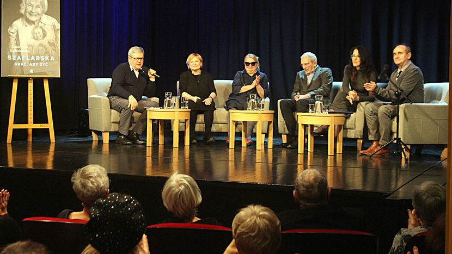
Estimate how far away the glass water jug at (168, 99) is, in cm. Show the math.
Opposite edges: (168, 91), (167, 108)
Actual size ≈ 21.0 cm
Apparent size = √((168 − 167)² + (108 − 91)²) = 17 px
Focal length ≈ 490 px
Depth = focal length × actual size / apparent size = 490 × 21.0 / 17 = 605.3 cm
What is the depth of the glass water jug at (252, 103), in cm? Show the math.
Opposite edges: (252, 93), (252, 110)
Actual size ≈ 20.6 cm
Apparent size = 110 − 93 = 17 px
Depth = focal length × actual size / apparent size = 490 × 20.6 / 17 = 593.8 cm
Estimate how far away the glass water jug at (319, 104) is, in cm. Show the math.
Opposite edges: (319, 95), (318, 113)
Actual size ≈ 20.1 cm
Apparent size = √((319 − 318)² + (113 − 95)²) = 18 px
Depth = focal length × actual size / apparent size = 490 × 20.1 / 18 = 547.2 cm
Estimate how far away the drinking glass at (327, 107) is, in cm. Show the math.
Opposite edges: (326, 99), (327, 113)
Actual size ≈ 15.3 cm
Apparent size = √((327 − 326)² + (113 − 99)²) = 14 px
Depth = focal length × actual size / apparent size = 490 × 15.3 / 14 = 535.5 cm
